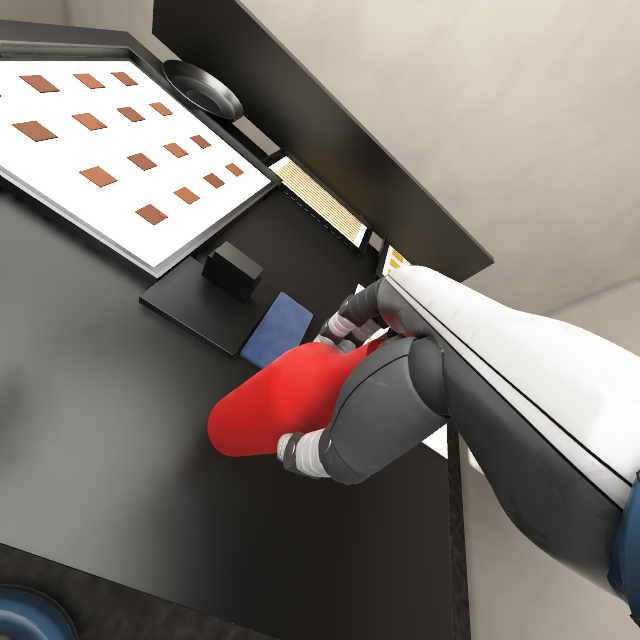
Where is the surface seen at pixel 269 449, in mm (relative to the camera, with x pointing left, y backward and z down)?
(50, -248, 127)

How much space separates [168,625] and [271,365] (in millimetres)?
1189

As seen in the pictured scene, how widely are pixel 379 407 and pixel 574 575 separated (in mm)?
1988

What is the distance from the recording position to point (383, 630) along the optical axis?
0.496 meters

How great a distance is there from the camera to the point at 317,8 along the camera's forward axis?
1.314 meters

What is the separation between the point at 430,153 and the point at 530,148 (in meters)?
0.528

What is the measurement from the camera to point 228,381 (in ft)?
1.806

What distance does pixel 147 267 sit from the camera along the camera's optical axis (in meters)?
0.555

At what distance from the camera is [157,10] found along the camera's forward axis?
37.29 inches

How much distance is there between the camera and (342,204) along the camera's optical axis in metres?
1.202

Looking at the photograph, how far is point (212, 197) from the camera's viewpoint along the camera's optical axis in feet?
2.460

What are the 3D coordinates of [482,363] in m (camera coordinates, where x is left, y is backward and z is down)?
(-0.050, -0.078, 0.014)

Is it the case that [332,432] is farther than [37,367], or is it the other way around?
[37,367]

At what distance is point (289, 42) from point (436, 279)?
2.047 m

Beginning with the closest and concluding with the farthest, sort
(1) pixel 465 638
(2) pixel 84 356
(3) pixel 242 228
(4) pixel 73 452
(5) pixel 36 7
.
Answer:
(4) pixel 73 452 → (2) pixel 84 356 → (3) pixel 242 228 → (1) pixel 465 638 → (5) pixel 36 7

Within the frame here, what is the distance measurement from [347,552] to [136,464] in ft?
1.472

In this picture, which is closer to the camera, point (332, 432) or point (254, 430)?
point (332, 432)

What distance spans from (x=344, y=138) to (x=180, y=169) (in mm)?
673

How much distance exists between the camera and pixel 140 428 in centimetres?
43.4

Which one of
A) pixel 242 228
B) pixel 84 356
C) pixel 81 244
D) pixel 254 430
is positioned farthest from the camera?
pixel 242 228

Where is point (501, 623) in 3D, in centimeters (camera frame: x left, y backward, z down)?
(-92.6, -128.6, 154.8)

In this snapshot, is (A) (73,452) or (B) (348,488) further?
(B) (348,488)

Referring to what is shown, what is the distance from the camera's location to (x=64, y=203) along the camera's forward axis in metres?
0.515
